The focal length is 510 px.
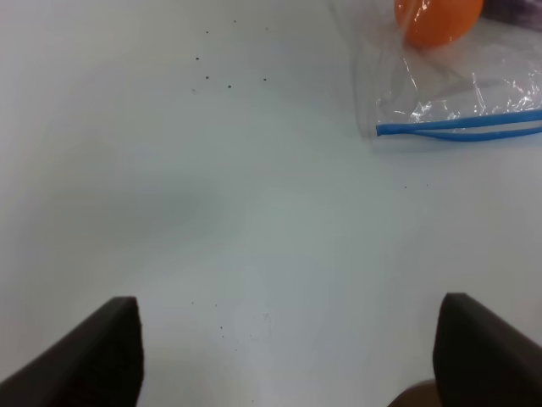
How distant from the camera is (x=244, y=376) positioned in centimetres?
34.1

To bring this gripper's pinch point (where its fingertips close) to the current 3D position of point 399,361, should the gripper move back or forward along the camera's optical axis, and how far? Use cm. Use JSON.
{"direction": "forward", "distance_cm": 22.3}

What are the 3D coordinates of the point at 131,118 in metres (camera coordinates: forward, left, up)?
(0.472, 0.132, 0.081)

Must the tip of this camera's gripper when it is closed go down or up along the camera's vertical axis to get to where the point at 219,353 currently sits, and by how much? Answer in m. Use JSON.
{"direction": "down", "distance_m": 0.069}

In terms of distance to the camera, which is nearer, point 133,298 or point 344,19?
point 133,298

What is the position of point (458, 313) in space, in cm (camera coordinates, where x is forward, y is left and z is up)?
(10.9, -3.9, -2.2)

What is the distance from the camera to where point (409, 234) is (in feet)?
1.332

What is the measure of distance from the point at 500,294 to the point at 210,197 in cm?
23.5

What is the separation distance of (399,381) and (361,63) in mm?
314

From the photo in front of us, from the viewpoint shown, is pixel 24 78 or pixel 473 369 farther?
pixel 24 78

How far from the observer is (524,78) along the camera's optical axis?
503 millimetres

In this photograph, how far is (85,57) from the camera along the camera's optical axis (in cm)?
51.2

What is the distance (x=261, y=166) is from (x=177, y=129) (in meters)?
0.087

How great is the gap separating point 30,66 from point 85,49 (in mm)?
54

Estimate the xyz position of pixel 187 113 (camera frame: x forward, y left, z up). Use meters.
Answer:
(0.477, 0.082, 0.087)

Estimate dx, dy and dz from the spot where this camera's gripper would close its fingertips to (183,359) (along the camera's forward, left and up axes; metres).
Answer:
(0.224, 0.066, -0.072)

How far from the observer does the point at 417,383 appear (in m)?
0.339

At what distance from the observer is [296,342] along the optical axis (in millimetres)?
354

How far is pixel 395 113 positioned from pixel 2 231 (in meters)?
0.352

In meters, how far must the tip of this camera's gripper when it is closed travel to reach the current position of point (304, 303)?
0.250

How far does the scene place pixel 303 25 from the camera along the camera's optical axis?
0.545 m

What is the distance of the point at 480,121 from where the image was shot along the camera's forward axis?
1.543 ft

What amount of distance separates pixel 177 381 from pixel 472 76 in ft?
1.276

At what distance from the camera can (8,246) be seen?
39.9cm

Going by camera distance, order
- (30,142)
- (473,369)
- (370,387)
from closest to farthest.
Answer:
(473,369) < (370,387) < (30,142)

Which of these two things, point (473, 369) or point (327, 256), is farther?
point (327, 256)

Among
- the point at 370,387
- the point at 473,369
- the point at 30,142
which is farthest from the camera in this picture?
the point at 30,142
